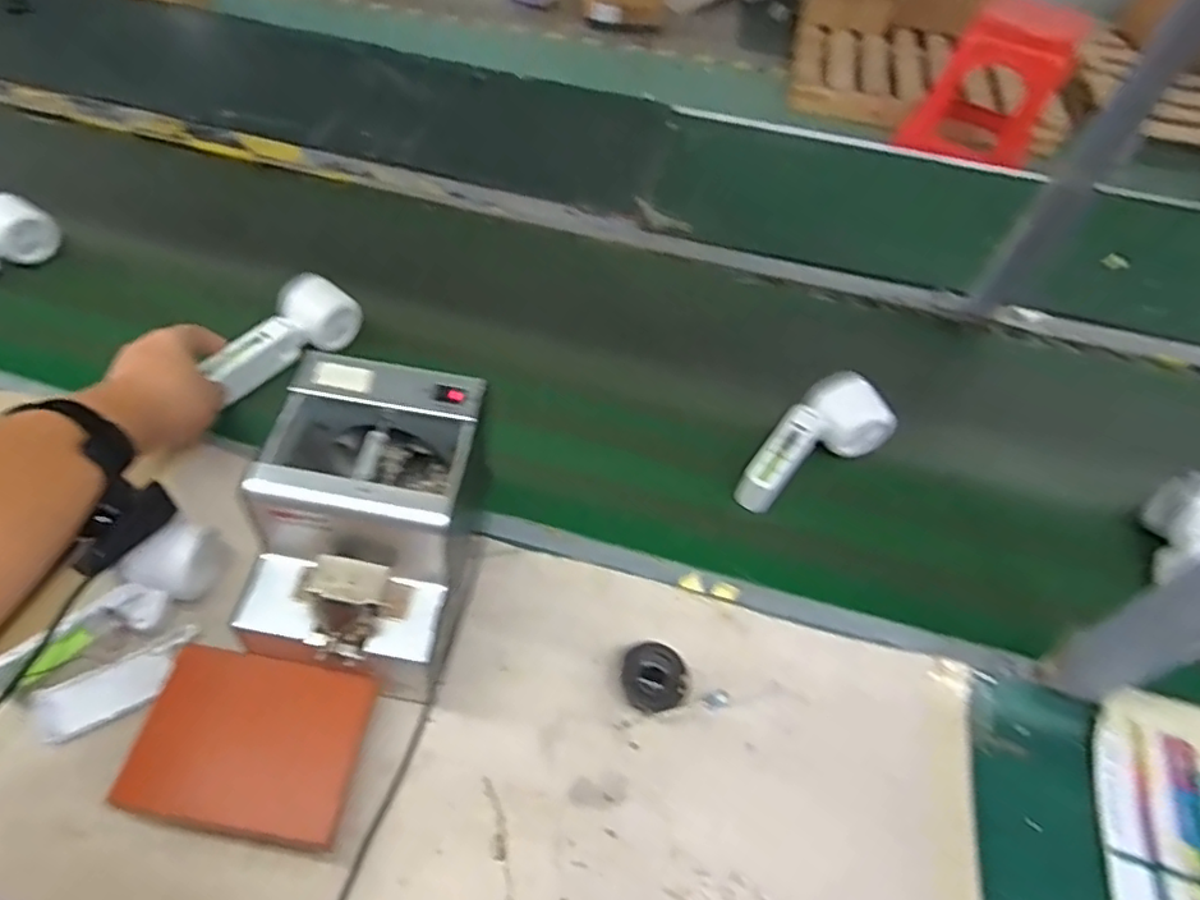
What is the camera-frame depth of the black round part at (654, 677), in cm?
50.5
